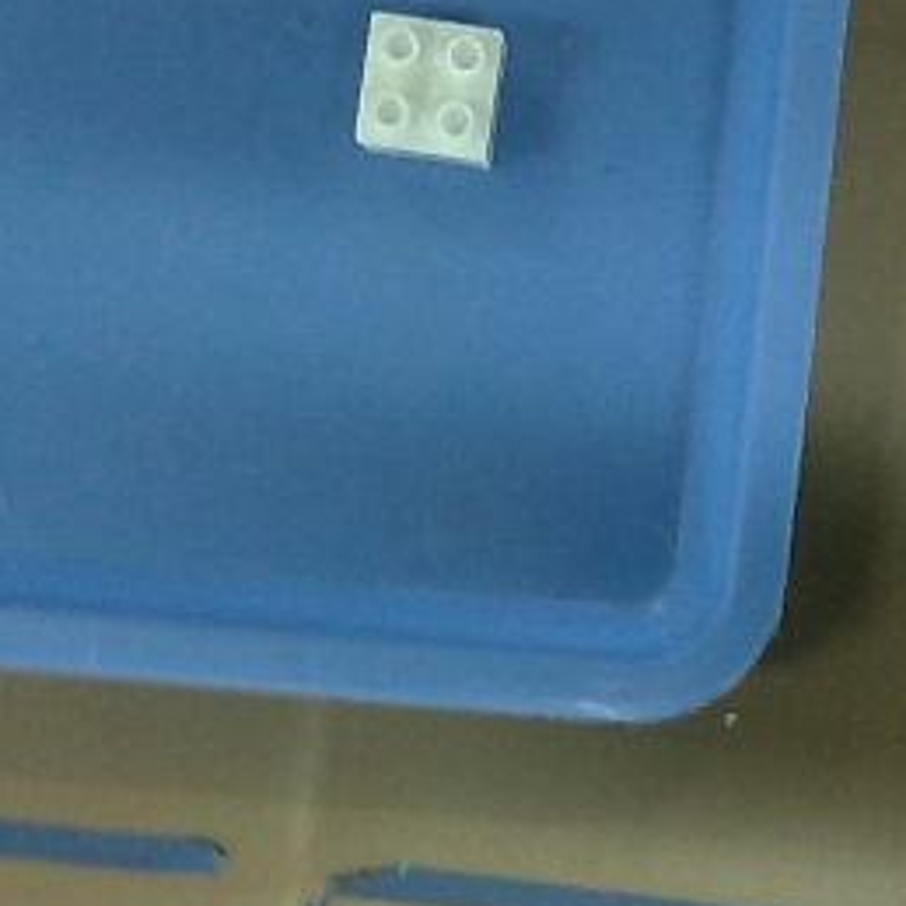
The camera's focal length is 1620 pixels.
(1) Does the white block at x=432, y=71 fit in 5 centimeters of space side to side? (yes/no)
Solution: Yes.
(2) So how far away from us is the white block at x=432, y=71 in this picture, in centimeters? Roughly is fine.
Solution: 39 centimeters.
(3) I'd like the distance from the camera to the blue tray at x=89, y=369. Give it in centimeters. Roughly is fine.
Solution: 41 centimeters.
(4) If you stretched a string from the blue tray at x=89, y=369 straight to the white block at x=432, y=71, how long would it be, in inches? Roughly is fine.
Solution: 5 inches.
